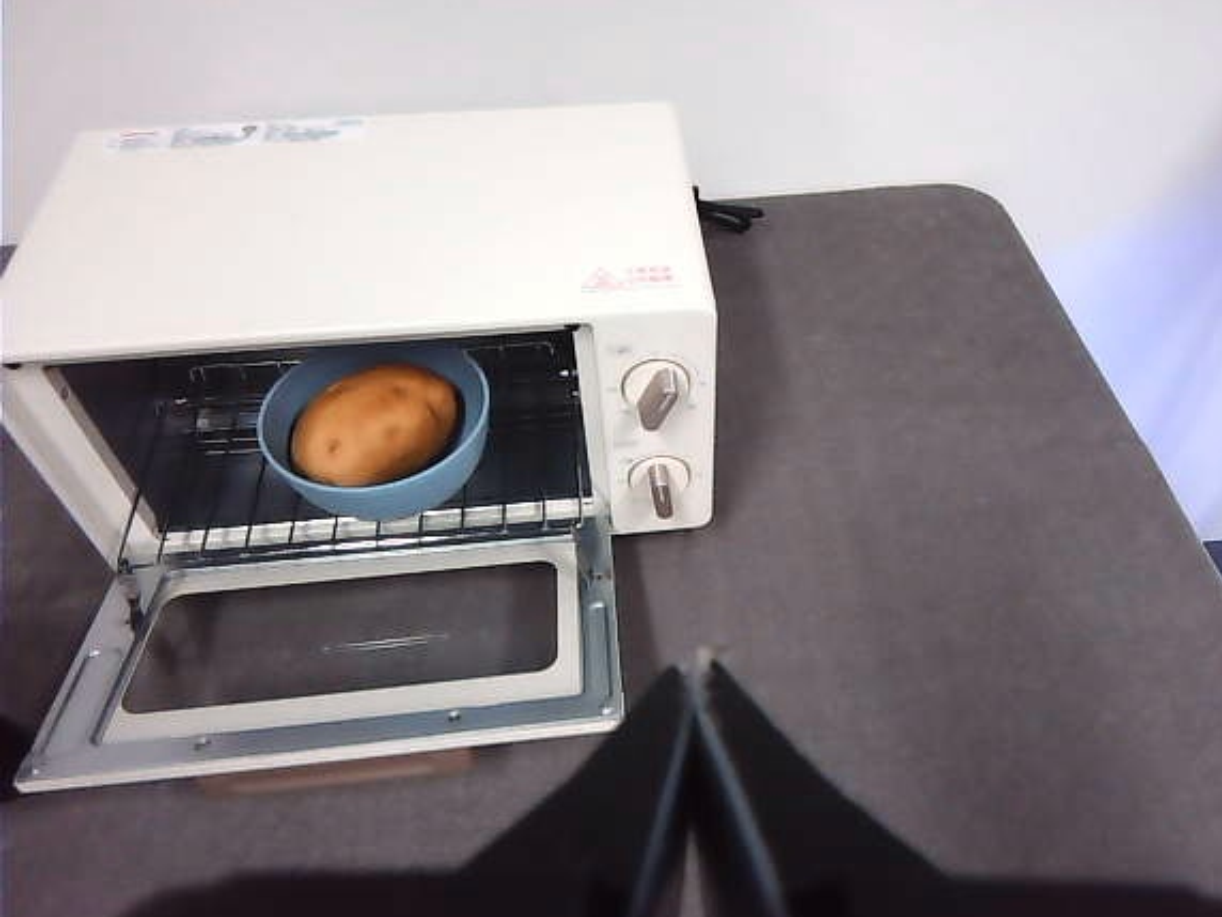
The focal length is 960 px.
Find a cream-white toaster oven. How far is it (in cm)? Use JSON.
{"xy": [387, 229], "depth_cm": 51.5}
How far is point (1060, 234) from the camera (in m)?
1.003
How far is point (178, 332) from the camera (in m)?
0.454
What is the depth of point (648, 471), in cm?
56.3
